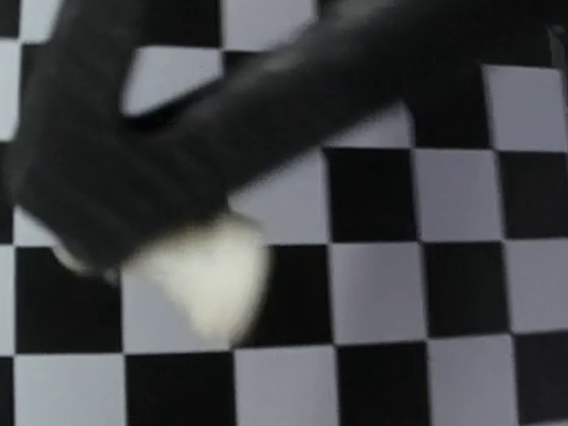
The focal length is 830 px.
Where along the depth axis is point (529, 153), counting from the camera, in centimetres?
Depth: 28.7 cm.
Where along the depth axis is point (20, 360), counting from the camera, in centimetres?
Depth: 23.1 cm.
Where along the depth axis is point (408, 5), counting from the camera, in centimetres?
Depth: 8.4 cm.
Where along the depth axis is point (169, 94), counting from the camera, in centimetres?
Depth: 25.5 cm.
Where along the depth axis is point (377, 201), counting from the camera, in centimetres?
Depth: 26.8 cm.
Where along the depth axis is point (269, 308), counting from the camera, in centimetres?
Depth: 25.2 cm.
